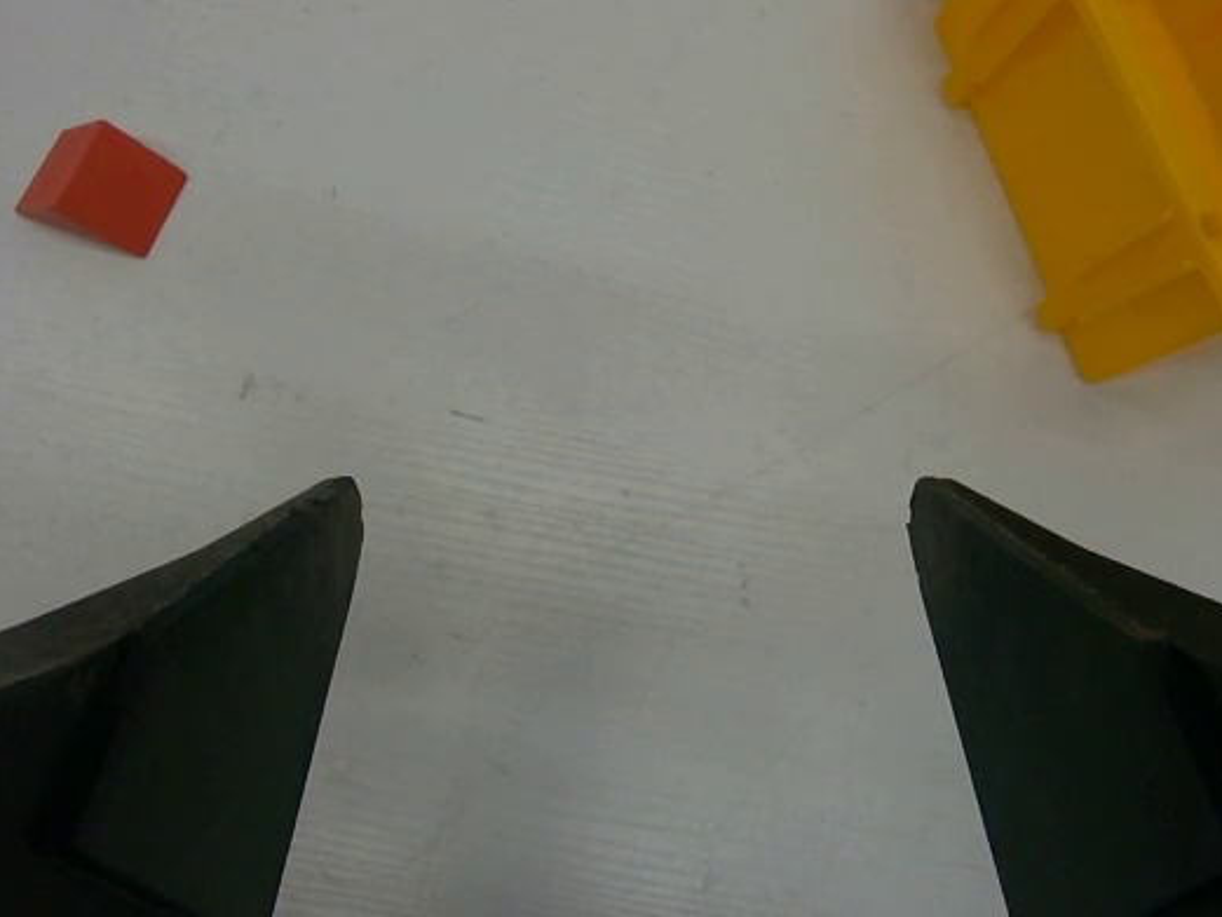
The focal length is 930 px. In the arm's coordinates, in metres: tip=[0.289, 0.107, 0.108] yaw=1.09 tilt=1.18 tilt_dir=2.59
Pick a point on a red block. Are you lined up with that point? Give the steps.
Red block: at (104, 188)
Going straight down, the gripper lands at: (577, 552)
Gap right in the image ≈ -0.134 m
Gap up in the image ≈ 0.093 m
Image right, in the arm's axes = (cos(yaw), sin(yaw)) = (cos(1.09), sin(1.09)) = (0.462, 0.887)
Image up, in the arm's axes = (-sin(yaw), cos(yaw)) = (-0.887, 0.462)
Move = gap right * image right + gap up * image up = -0.134 * (0.462, 0.887) + 0.093 * (-0.887, 0.462) = (-0.144, -0.076) m
New position = tip + move = (0.289, 0.107) + (-0.144, -0.076) = (0.145, 0.031) m
Length of the move = sqrt((-0.144)^2 + (-0.076)^2) = 0.163 m
Lined up (within 0.02 m)? 0.163 >= 0.02, so no
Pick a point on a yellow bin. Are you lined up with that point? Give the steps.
Yellow bin: at (1166, 48)
Going straight down, the gripper lands at: (577, 552)
Gap right in the image ≈ 0.220 m
Gap up in the image ≈ 0.194 m
Image right, in the arm's axes = (cos(yaw), sin(yaw)) = (cos(1.09), sin(1.09)) = (0.462, 0.887)
Image up, in the arm's axes = (-sin(yaw), cos(yaw)) = (-0.887, 0.462)
Move = gap right * image right + gap up * image up = 0.220 * (0.462, 0.887) + 0.194 * (-0.887, 0.462) = (-0.070, 0.285) m
New position = tip + move = (0.289, 0.107) + (-0.070, 0.285) = (0.219, 0.392) m
Length of the move = sqrt((-0.070)^2 + 0.285^2) = 0.293 m
Lined up (within 0.02 m)? 0.293 >= 0.02, so no
